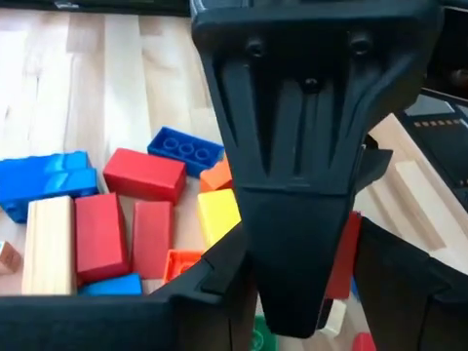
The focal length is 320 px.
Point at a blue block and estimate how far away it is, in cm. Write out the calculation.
Location: (125, 286)
Endpoints: (90, 284), (140, 284)
Size in the image = 140 - 90 = 50 px
True size ≈ 3.3 cm
Distance = focal length × true size / size in the image = 320 × 3.3 / 50 = 21.1 cm
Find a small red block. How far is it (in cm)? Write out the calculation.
Location: (144, 175)
Endpoints: (105, 167), (183, 185)
Size in the image = √((183 - 105)² + (185 - 167)²) = 80 px
True size ≈ 6.4 cm
Distance = focal length × true size / size in the image = 320 × 6.4 / 80 = 25.6 cm
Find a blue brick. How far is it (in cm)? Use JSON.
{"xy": [22, 186], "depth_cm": 23.1}
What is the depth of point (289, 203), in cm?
7.6
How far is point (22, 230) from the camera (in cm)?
24.2
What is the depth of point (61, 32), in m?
0.407
